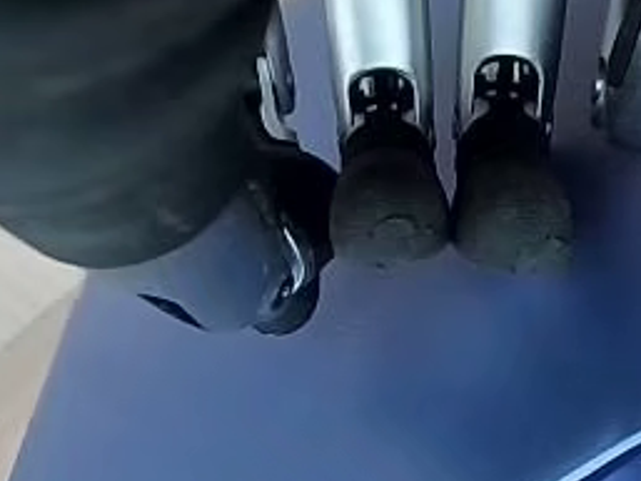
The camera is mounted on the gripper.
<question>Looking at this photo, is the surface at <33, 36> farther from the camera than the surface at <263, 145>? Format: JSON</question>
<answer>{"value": false}</answer>
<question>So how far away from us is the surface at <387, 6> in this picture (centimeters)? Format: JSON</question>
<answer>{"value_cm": 10.1}</answer>
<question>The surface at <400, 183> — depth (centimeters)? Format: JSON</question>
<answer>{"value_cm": 9.6}</answer>
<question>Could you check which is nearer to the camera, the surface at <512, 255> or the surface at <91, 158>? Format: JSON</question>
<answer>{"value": "surface at <91, 158>"}</answer>
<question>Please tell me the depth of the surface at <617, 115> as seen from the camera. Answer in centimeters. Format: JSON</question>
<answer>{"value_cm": 10.5}</answer>
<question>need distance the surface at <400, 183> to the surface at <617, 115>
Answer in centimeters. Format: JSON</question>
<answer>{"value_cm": 3.3}</answer>
